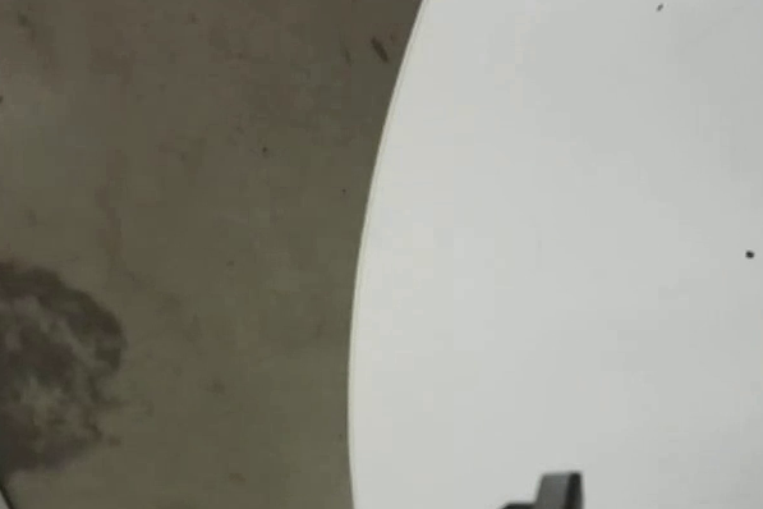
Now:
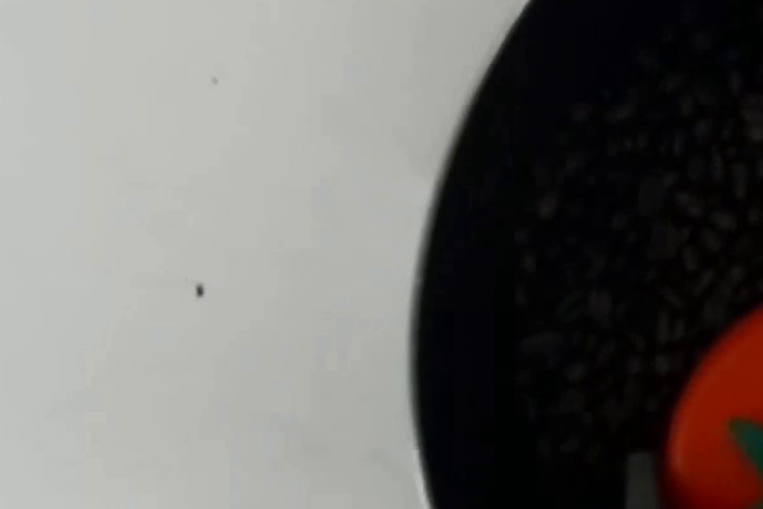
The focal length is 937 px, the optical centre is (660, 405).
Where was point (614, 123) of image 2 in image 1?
out of view
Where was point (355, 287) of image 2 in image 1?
out of view
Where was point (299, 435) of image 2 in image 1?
out of view
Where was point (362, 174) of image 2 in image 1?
out of view
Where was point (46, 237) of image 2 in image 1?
out of view
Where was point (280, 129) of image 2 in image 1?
out of view
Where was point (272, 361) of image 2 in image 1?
out of view
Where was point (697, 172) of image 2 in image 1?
out of view
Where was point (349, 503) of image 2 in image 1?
out of view
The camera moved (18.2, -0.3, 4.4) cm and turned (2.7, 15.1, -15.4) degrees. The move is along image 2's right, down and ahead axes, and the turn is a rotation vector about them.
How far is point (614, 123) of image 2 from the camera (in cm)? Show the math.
Same point in image 1: out of view, so can't triangulate
Depth by eye ≈ 26.3 cm
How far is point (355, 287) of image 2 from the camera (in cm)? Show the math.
Same point in image 1: out of view, so can't triangulate
Depth by eye ≈ 29.5 cm
